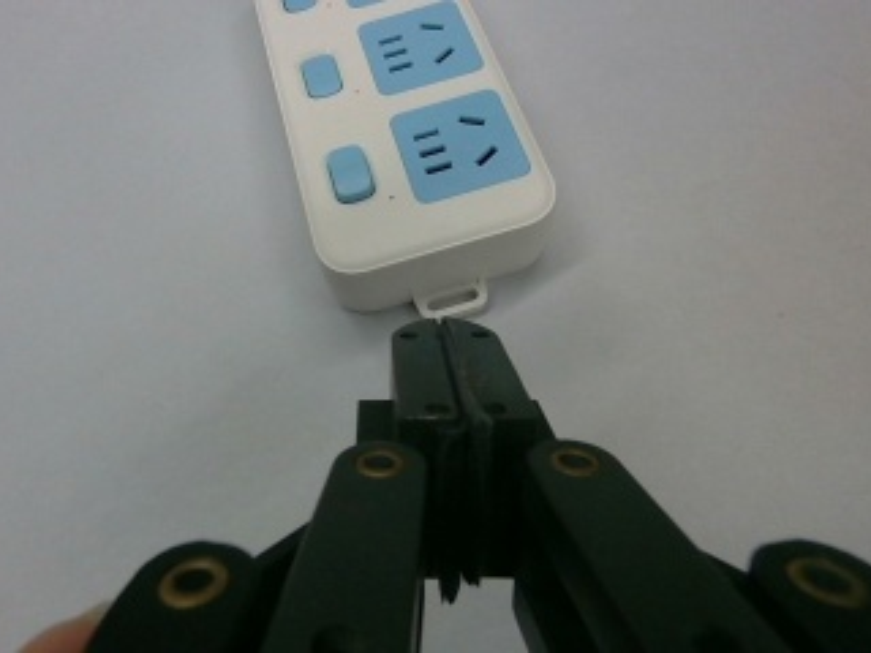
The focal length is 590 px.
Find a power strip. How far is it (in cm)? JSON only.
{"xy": [415, 151], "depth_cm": 17.6}
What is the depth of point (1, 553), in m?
0.172
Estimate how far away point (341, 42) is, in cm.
19.7
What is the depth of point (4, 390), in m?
0.193
